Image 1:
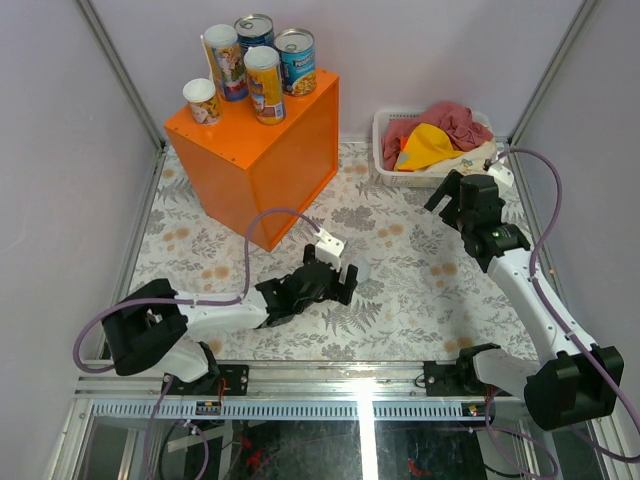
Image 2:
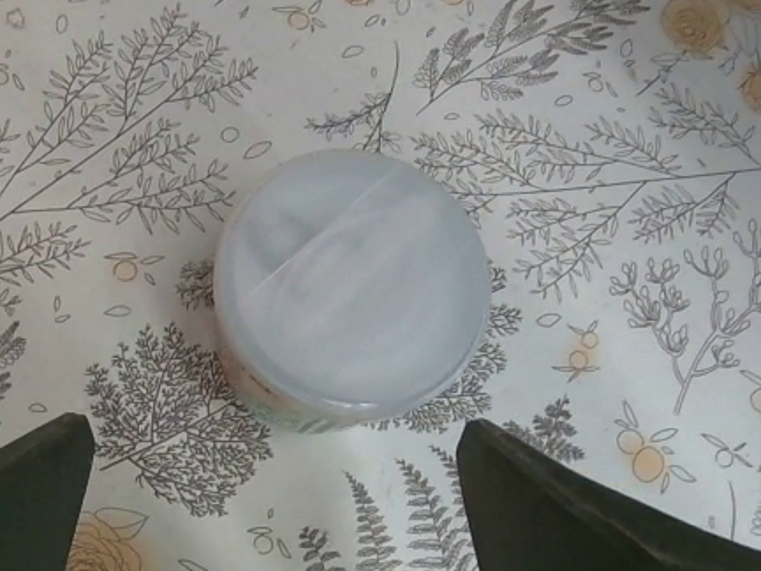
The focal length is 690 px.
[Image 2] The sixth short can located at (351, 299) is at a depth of 161 millimeters.
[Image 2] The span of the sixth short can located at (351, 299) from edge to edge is 68 millimeters.
